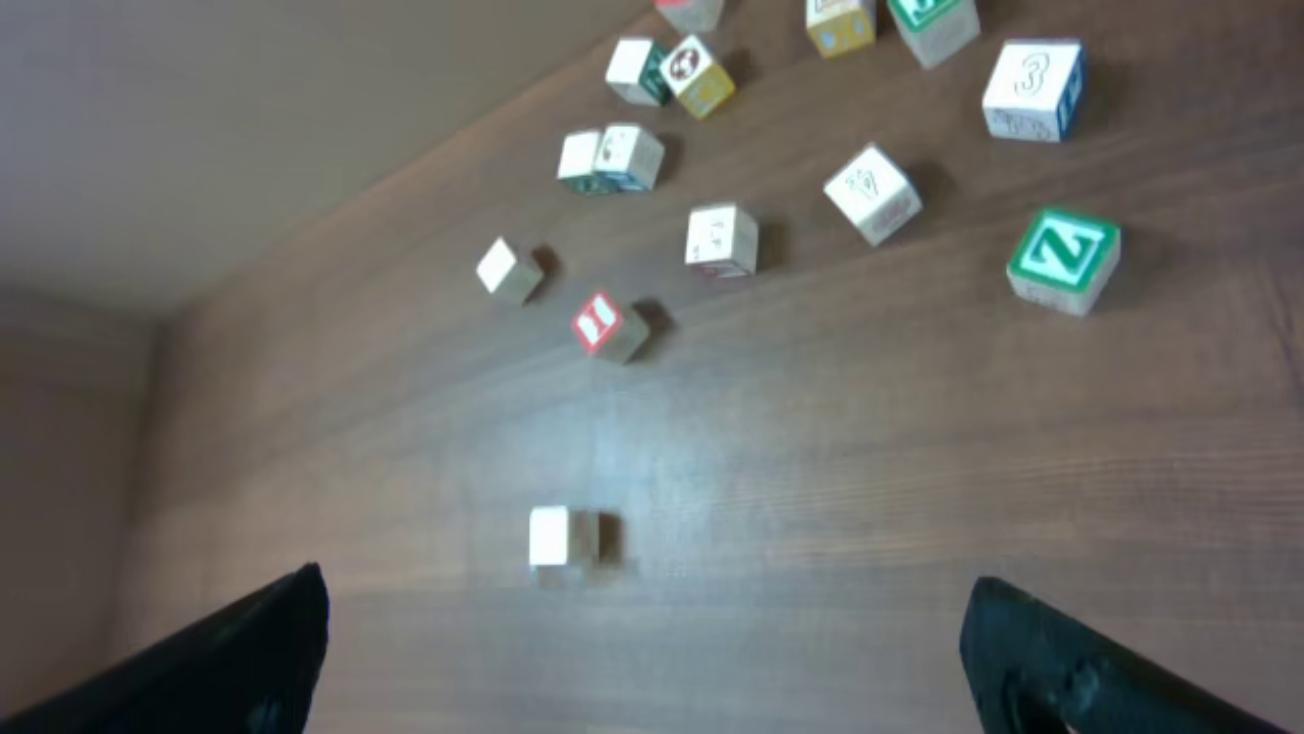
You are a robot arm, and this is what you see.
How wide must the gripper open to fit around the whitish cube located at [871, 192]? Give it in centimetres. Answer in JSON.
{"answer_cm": 4}

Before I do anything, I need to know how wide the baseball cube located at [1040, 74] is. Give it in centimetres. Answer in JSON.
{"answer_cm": 4}

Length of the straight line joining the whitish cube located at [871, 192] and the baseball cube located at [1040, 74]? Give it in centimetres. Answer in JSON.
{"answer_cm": 8}

